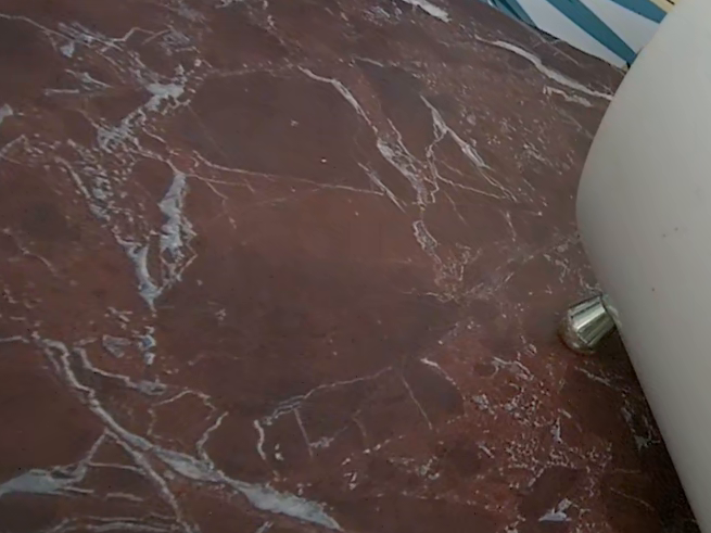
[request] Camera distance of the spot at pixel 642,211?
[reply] I'd say 24.9 centimetres.
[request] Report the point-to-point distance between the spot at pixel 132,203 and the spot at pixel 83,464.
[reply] The distance is about 10.6 centimetres.
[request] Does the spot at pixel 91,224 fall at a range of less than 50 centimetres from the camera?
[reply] yes
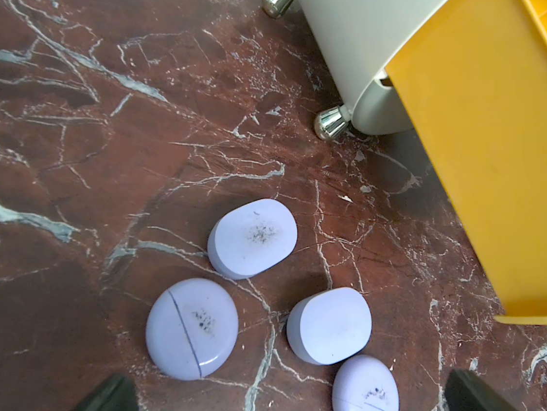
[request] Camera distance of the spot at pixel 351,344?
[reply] I'd say 21.4 centimetres.
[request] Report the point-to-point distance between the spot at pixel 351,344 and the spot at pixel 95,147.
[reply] The distance is about 19.9 centimetres.
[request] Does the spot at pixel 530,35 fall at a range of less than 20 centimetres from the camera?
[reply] yes
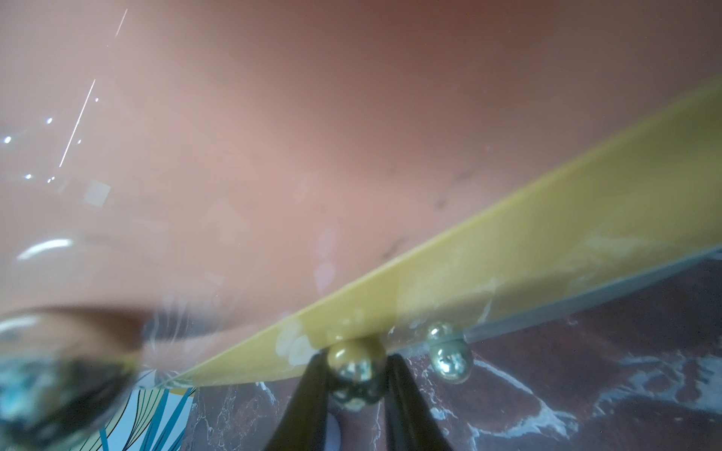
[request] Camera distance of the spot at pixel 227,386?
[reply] I'd say 42.0 centimetres.
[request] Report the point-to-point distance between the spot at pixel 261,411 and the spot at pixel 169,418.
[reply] The distance is about 34.3 centimetres.
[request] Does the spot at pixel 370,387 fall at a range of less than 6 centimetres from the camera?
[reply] no
